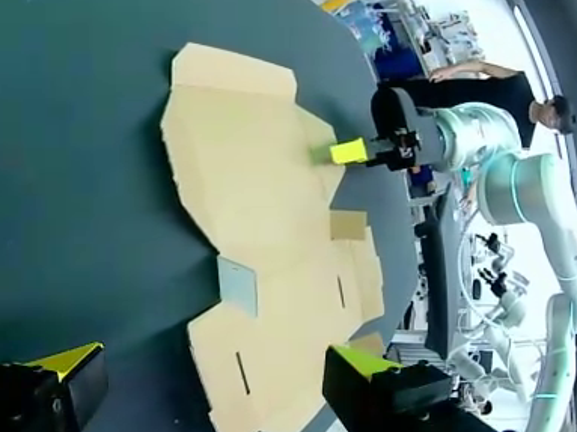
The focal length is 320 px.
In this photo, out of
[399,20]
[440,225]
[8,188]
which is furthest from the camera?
[399,20]

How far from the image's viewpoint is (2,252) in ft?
0.38

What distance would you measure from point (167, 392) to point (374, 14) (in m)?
4.14

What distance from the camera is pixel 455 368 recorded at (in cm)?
170.3

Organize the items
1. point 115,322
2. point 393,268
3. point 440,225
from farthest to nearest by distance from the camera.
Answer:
point 440,225 > point 393,268 > point 115,322

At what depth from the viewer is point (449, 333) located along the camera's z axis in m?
1.38

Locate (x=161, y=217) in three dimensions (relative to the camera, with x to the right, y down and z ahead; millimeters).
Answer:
(-86, 0, 205)

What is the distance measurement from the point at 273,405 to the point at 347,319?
6.68 inches

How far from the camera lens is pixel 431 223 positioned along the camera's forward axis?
1.32 metres

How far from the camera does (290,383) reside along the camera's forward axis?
0.29 meters

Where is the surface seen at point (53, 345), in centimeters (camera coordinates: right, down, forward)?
(-12.6, 7.2, 12.9)

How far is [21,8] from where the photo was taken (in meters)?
0.13

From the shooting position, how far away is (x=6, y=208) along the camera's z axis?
0.12 meters

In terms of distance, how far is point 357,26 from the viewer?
3180 millimetres

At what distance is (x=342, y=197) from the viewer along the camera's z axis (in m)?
0.44

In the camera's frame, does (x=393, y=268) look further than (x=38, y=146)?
Yes

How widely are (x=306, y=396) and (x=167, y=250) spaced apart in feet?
0.75

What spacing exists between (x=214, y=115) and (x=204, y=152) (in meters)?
0.04

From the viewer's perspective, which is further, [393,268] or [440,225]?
[440,225]

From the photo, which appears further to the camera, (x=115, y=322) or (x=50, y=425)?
(x=115, y=322)

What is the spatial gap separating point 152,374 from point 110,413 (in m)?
0.04

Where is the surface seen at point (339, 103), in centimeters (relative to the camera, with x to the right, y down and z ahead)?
(9.2, -18.7, 50.8)

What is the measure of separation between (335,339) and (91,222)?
1.023ft
